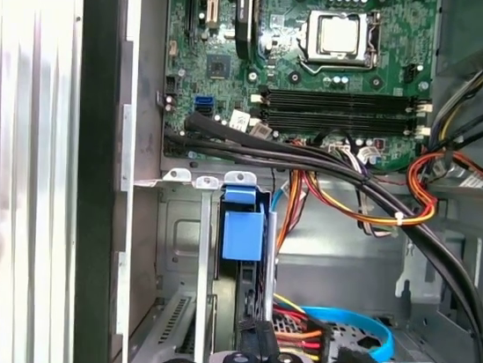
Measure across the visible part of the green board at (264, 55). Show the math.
True size ≈ 24.7 cm
Edges: (167, 55), (433, 55)
Size in pixels = 433 - 167 = 266 px
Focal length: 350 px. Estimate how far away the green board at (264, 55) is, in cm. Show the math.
Distance = focal length * true size / size in pixels = 350 * 24.7 / 266 = 32.5 cm
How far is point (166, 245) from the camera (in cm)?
34.8
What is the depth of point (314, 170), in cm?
26.6
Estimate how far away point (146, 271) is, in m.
0.30
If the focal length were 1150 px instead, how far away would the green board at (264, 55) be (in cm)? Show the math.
Distance = focal length * true size / size in pixels = 1150 * 24.7 / 266 = 106.8 cm
